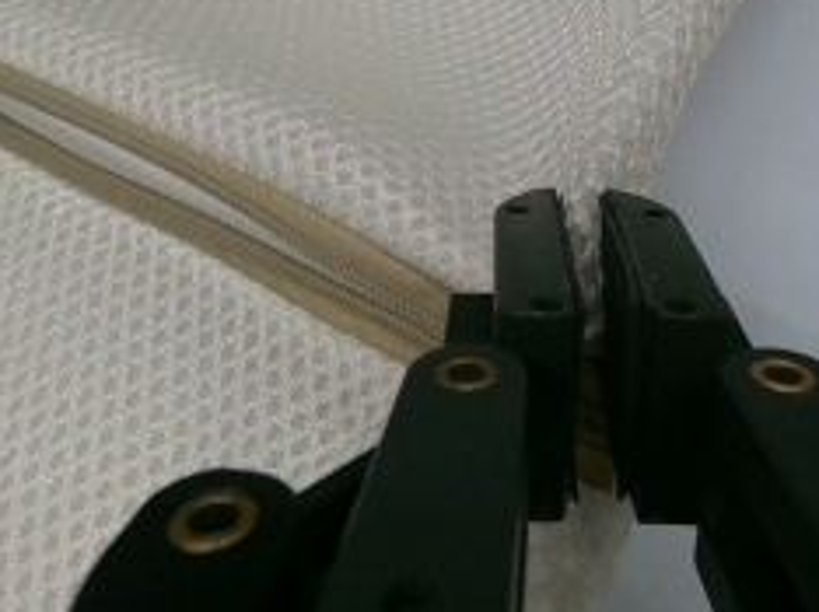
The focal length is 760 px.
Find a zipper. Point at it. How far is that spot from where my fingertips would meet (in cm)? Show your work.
Where the fingertips would meet: at (573, 271), depth ≈ 11.2 cm
Zipper: at (183, 190), depth ≈ 14.8 cm
Forward = object depth − fingertip depth = 14.8 − 11.2 = 3.6 cm
Right of the fingertips ≈ -7.3 cm
Down from the fingertips ≈ -1.4 cm
Distance = √(forward² + right² + down²) = √(3.6² + (-7.3)² + (-1.4)²) = 8.3 cm
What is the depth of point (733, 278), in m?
0.159
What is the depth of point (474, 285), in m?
0.115
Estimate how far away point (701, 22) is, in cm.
15.7
